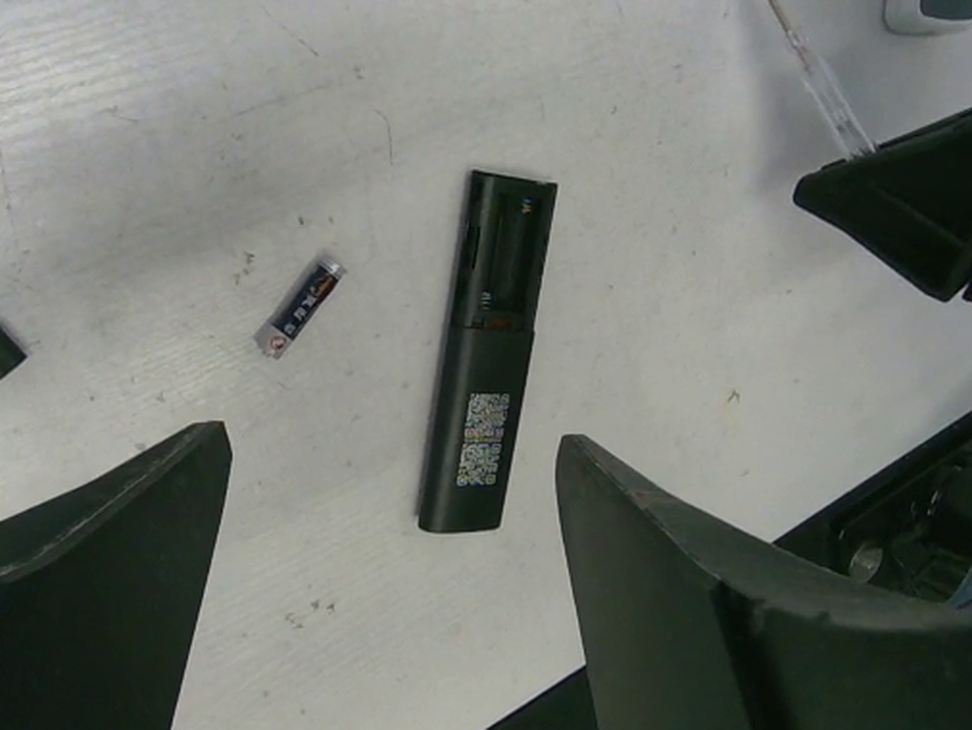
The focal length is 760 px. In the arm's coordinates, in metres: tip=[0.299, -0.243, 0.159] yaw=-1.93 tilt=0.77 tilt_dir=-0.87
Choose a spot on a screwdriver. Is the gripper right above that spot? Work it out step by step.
Screwdriver: pixel (823, 83)
Where the gripper would land: (238, 322)
Offset right in the picture ≈ 0.285 m
Offset up in the picture ≈ 0.100 m
Picture right, in the arm's axes = (cos(yaw), sin(yaw)) = (cos(-1.93), sin(-1.93)) = (-0.352, -0.936)
Picture up, in the arm's axes = (-sin(yaw), cos(yaw)) = (0.936, -0.352)
Move = offset right × picture right + offset up × picture up = 0.285 × (-0.352, -0.936) + 0.100 × (0.936, -0.352) = (-0.007, -0.302) m
Goal = tip + move = (0.299, -0.243) + (-0.007, -0.302) = (0.292, -0.545) m
Length of the move = √((-0.007)² + (-0.302)²) = 0.302 m
Lined up (within 0.02 m)? 0.302 ≥ 0.02, so no
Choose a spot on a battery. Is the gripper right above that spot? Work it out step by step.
Battery: pixel (323, 275)
Where the gripper would land: (238, 322)
Offset right in the picture ≈ 0.030 m
Offset up in the picture ≈ 0.017 m
Picture right, in the arm's axes = (cos(yaw), sin(yaw)) = (cos(-1.93), sin(-1.93)) = (-0.352, -0.936)
Picture up, in the arm's axes = (-sin(yaw), cos(yaw)) = (0.936, -0.352)
Move = offset right × picture right + offset up × picture up = 0.030 × (-0.352, -0.936) + 0.017 × (0.936, -0.352) = (0.005, -0.034) m
Goal = tip + move = (0.299, -0.243) + (0.005, -0.034) = (0.304, -0.277) m
Length of the move = √(0.005² + (-0.034)²) = 0.034 m
Lined up (within 0.02 m)? 0.034 ≥ 0.02, so no
